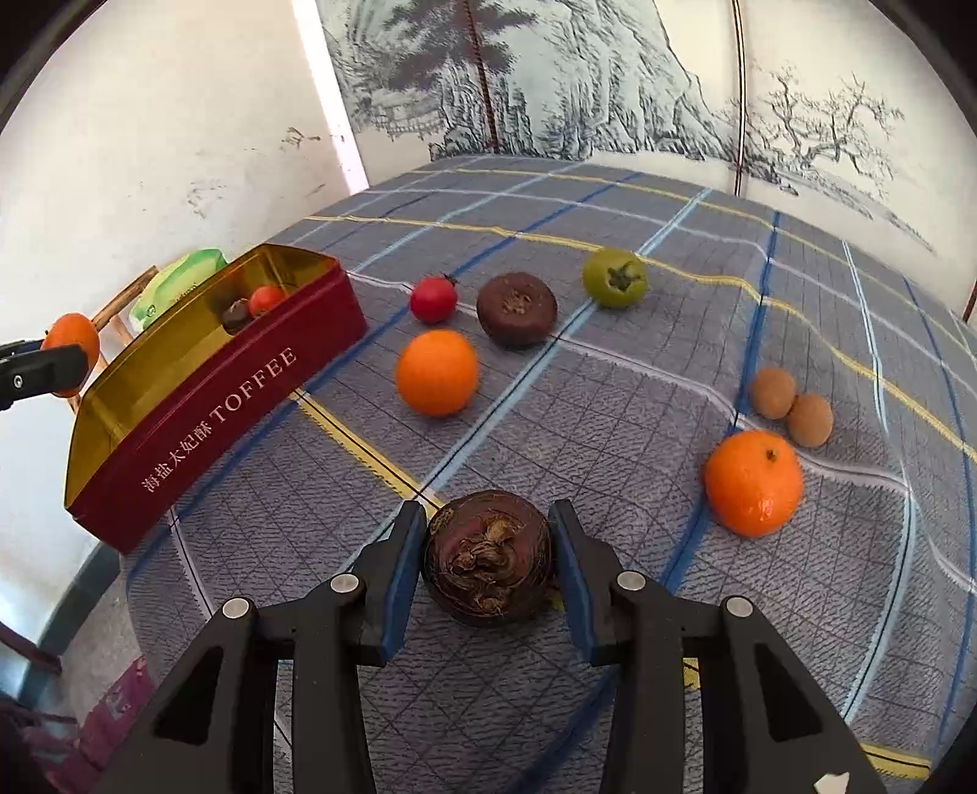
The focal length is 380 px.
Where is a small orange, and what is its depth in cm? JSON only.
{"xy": [755, 478], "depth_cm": 9.9}
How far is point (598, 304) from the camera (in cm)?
21.4
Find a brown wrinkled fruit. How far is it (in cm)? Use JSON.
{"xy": [771, 389], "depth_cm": 13.2}
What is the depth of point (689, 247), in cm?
25.7
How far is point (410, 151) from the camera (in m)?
0.78
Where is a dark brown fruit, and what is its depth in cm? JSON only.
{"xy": [486, 555], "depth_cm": 9.3}
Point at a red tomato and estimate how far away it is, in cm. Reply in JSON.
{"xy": [435, 296], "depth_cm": 20.9}
